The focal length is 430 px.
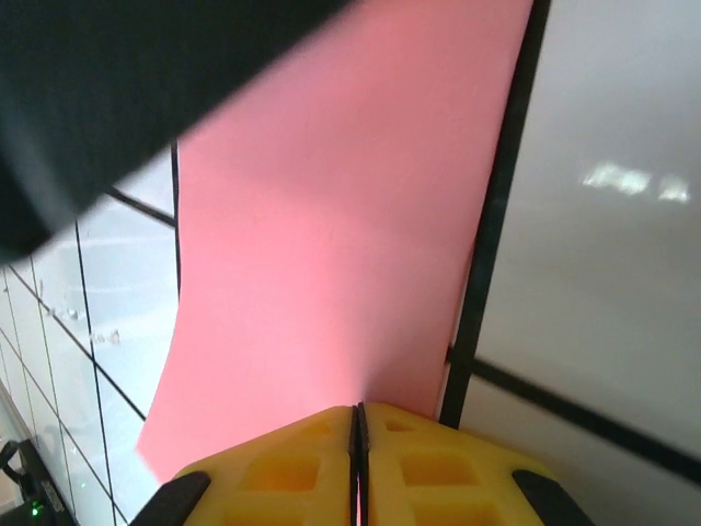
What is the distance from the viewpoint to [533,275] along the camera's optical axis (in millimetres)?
64

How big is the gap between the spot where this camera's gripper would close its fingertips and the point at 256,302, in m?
0.043

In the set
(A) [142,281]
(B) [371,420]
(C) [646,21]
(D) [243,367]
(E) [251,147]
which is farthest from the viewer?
(A) [142,281]

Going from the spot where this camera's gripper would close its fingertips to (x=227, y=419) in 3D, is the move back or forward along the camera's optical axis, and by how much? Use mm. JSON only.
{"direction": "forward", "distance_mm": 46}

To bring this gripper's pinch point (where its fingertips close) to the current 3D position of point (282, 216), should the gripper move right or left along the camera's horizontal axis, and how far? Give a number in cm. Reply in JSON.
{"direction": "left", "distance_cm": 1.8}

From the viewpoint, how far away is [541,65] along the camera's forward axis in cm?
5.8

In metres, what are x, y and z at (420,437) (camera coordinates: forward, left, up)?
(0.073, -0.012, -0.029)

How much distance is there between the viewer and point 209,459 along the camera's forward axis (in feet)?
0.221

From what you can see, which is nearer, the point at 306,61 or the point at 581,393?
the point at 581,393

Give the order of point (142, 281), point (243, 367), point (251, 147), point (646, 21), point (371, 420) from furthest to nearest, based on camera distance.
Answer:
1. point (142, 281)
2. point (243, 367)
3. point (251, 147)
4. point (371, 420)
5. point (646, 21)

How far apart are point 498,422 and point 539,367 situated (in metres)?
0.013

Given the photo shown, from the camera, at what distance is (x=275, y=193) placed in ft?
0.333

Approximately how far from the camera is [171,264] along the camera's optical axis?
14.4cm

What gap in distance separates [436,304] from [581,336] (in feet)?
0.079

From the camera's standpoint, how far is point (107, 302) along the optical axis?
0.641 feet

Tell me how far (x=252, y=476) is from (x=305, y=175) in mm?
59

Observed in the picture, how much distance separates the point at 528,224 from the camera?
0.208 feet

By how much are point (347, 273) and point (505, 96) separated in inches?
1.77

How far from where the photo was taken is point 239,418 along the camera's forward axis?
0.439 feet

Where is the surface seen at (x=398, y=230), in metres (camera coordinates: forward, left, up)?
(0.080, -0.009, 0.007)

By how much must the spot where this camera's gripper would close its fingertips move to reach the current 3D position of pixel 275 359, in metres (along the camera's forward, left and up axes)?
(0.022, 0.022, 0.010)

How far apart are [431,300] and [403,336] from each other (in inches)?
0.41

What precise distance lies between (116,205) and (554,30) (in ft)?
0.527

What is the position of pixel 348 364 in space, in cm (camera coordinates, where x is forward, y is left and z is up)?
(9.6, 0.0, -2.1)

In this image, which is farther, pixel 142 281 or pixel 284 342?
pixel 142 281

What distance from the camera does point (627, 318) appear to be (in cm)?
5.7
